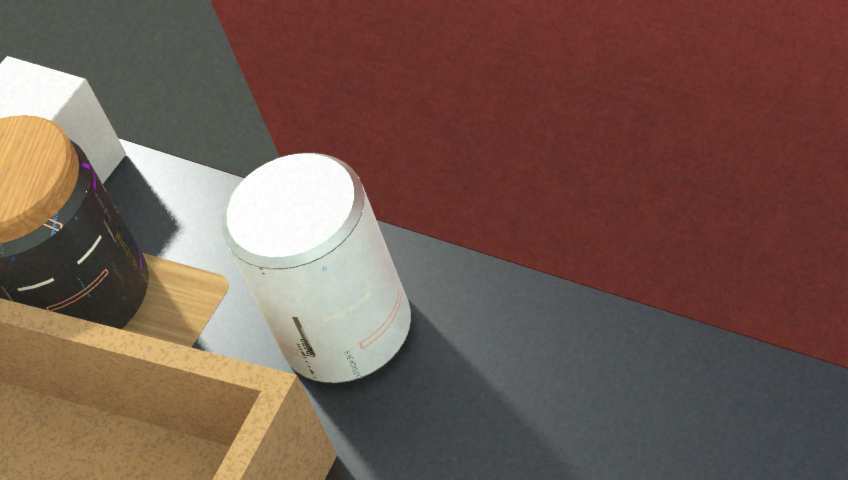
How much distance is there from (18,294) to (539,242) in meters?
0.72

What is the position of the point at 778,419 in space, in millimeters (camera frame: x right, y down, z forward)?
(174, 88, 846)

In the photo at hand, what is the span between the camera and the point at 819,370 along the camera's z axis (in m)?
0.86

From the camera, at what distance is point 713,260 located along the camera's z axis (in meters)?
1.44

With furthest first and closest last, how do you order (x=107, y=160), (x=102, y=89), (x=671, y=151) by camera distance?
1. (x=102, y=89)
2. (x=671, y=151)
3. (x=107, y=160)

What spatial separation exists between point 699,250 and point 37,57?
1.27 m

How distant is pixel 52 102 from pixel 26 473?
0.725 ft

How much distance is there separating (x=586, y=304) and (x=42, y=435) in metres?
0.30

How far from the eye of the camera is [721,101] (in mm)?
1273

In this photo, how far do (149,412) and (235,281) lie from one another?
0.335 ft

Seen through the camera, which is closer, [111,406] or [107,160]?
[111,406]

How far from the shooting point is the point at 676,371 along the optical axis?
0.88m

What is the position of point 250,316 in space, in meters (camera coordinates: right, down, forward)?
(-0.097, 0.043, 0.962)

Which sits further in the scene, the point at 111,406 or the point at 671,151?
the point at 671,151

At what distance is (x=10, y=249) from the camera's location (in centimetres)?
89.7

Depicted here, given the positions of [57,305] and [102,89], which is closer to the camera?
[57,305]

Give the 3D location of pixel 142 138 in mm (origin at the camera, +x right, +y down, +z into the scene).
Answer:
(-371, -134, 2265)

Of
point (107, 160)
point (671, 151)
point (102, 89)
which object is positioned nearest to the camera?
point (107, 160)

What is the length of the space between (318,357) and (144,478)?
113 millimetres

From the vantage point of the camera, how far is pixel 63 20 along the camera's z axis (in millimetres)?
2452

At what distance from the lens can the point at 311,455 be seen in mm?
865

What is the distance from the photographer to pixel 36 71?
102.6cm

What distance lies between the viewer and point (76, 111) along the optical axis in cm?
101.3
